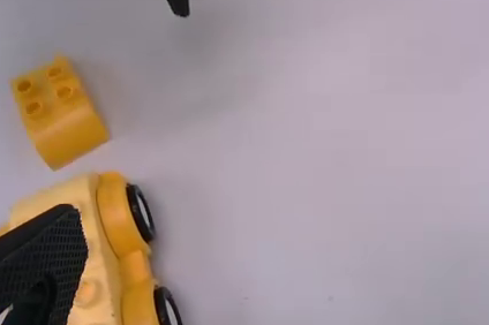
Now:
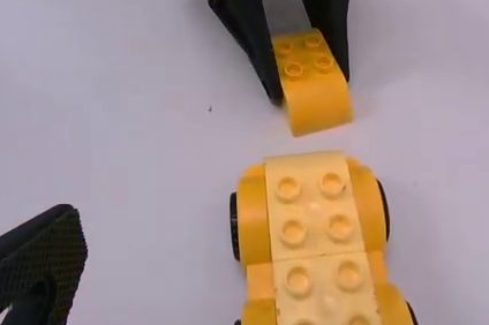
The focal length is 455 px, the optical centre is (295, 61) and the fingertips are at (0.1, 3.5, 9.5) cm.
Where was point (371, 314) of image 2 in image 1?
[106, 319]
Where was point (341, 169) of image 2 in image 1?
[83, 193]
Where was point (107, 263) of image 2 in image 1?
out of view
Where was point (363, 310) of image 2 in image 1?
[98, 319]
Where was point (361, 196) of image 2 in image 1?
[107, 210]
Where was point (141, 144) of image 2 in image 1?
out of view
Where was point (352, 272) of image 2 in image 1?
[88, 288]
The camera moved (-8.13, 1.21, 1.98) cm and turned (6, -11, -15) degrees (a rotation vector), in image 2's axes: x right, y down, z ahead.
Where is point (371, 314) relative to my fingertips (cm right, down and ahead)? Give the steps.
In image 1: (106, 319)
Lens distortion: small
With the camera's turn undone = (106, 319) rotated by (-6, 11, 15) degrees = (129, 316)
Shift in x = 129 - 371 = -242 px
Pixels from centre = 129 - 295 = -166 px
Depth = (focal length * move right - pixels from centre * move ahead) / shift = (455 * (-8.13) - (-166) * 1.98) / (-242) = (-3699.15 - (-328.68)) / (-242) = -3370.47 / (-242) = 13.9 cm
Right of the camera = (x - centre x) * depth / focal length = (371 - 295) * 13.9 / 455 = 2.3 cm
Down from the camera = (y - centre y) * depth / focal length = (314 - 61) * 13.9 / 455 = 7.7 cm
Offset = (right, down, depth) - fingertips = (2.3, 7.7, 13.9) - (0.1, 3.5, 9.5) = (2.2, 4.2, 4.4) cm
Would the fingertips close on that exact spot? no
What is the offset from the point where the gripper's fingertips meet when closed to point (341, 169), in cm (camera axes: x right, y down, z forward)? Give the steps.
In image 1: (83, 193)
Lens distortion: small
With the camera's turn undone = (83, 193) rotated by (-6, 11, 15) degrees = (145, 187)
Shift in x = 145 - 341 = -196 px
Pixels from centre = 145 - 295 = -150 px
Depth = (focal length * move right - pixels from centre * move ahead) / shift = (455 * (-8.13) - (-150) * 1.98) / (-196) = (-3699.15 - (-297)) / (-196) = -3402.15 / (-196) = 17.4 cm
Right of the camera = (x - centre x) * depth / focal length = (341 - 295) * 17.4 / 455 = 1.8 cm
Down from the camera = (y - centre y) * depth / focal length = (169 - 61) * 17.4 / 455 = 4.1 cm
Offset = (right, down, depth) - fingertips = (1.8, 4.1, 17.4) - (0.1, 3.5, 9.5) = (1.7, 0.6, 7.9) cm
Would the fingertips close on that exact spot? no
